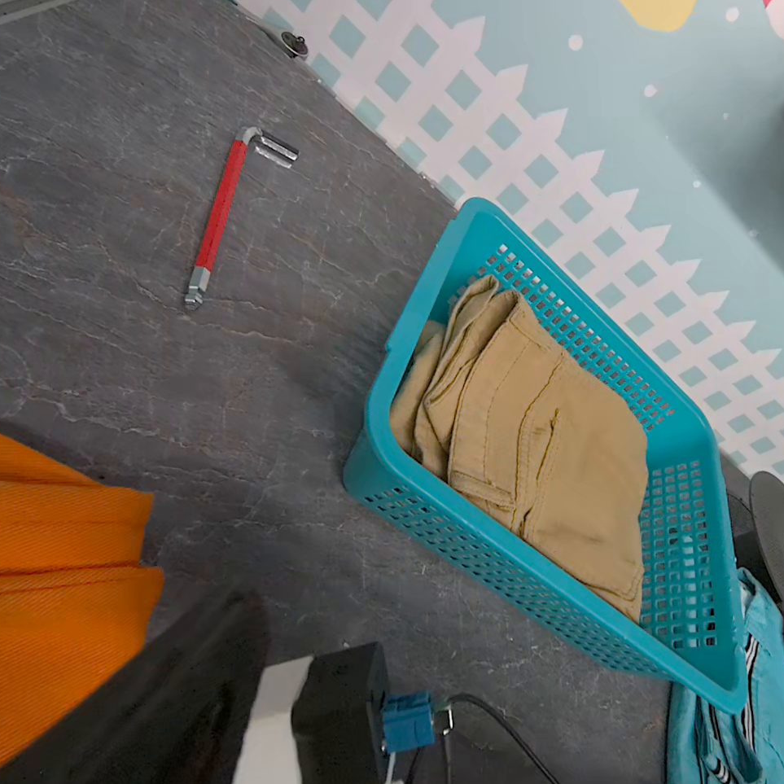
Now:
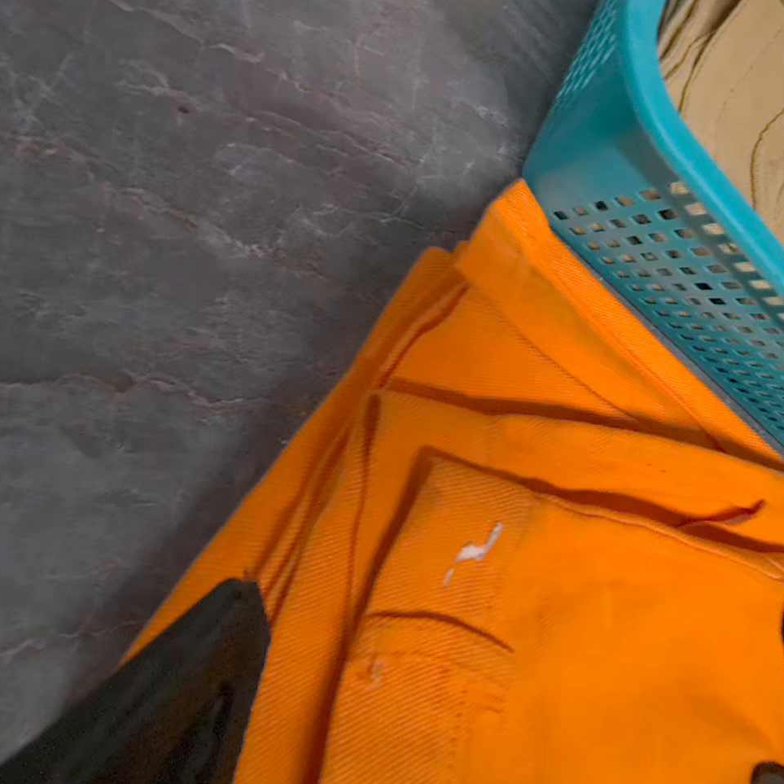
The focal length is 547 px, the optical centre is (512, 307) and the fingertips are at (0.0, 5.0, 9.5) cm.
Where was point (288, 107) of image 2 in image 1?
[173, 460]
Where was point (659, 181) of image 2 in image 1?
[398, 485]
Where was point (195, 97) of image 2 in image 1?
[111, 466]
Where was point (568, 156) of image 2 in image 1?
[361, 465]
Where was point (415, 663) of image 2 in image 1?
out of view
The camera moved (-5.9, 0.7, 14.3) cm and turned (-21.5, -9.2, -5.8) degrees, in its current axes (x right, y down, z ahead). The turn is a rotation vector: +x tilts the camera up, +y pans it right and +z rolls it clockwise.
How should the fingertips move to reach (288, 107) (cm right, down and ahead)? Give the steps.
In image 1: (173, 460)
Lens distortion: small, but non-square pixels can throw off triangulation
Estimated depth: about 19.6 cm
Right of the camera: about -8.0 cm
Down from the camera: about -6.7 cm
From the fingertips = (right, down, depth) - fingertips = (-8.0, -6.7, 19.6) - (0.0, 5.0, 9.5) = (-8.0, -11.7, 10.1) cm
Between the fingers? no
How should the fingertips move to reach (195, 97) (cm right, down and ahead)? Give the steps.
In image 1: (111, 466)
Lens distortion: small, but non-square pixels can throw off triangulation
Estimated depth: about 17.7 cm
Right of the camera: about -10.3 cm
Down from the camera: about -6.4 cm
From the fingertips = (right, down, depth) - fingertips = (-10.3, -6.4, 17.7) - (0.0, 5.0, 9.5) = (-10.3, -11.4, 8.2) cm
Between the fingers? no
